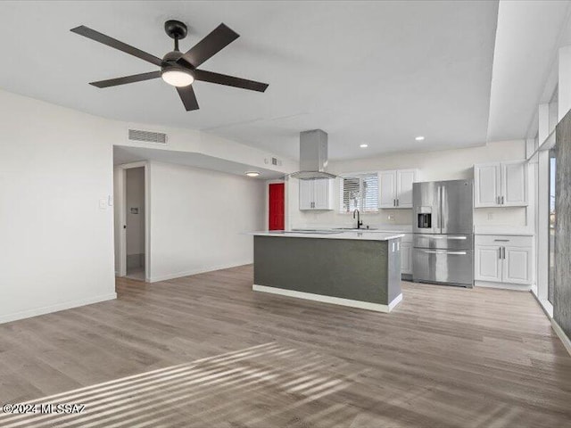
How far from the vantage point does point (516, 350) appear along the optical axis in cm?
273

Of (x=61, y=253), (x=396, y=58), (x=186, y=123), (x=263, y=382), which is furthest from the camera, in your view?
(x=186, y=123)

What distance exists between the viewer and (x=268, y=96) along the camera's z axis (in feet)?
11.7

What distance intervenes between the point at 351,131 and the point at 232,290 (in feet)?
10.7

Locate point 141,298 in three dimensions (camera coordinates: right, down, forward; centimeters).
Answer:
(-213, 125, 449)

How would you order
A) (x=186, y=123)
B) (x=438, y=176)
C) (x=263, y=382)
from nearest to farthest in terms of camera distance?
1. (x=263, y=382)
2. (x=186, y=123)
3. (x=438, y=176)

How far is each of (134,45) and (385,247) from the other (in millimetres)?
3423

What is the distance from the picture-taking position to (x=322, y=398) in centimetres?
202

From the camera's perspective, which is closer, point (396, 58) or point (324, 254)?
point (396, 58)

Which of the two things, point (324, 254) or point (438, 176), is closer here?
point (324, 254)

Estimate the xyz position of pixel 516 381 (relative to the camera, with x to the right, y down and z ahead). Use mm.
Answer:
(1696, 1230, 2230)

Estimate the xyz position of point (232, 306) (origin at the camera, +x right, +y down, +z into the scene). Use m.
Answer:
(-0.71, 1.24, 4.08)

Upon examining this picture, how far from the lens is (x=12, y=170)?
3.49m

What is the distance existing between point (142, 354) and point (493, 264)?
5.46 meters

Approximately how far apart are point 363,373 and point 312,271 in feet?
7.04

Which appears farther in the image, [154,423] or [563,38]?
[563,38]

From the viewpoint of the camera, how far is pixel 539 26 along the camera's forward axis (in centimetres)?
244

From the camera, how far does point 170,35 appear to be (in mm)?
2268

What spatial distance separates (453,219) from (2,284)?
6508 millimetres

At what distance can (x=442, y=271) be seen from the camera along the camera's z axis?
5.40 metres

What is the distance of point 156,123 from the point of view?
15.3ft

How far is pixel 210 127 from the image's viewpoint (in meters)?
4.83

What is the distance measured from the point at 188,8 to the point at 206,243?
5.26 m
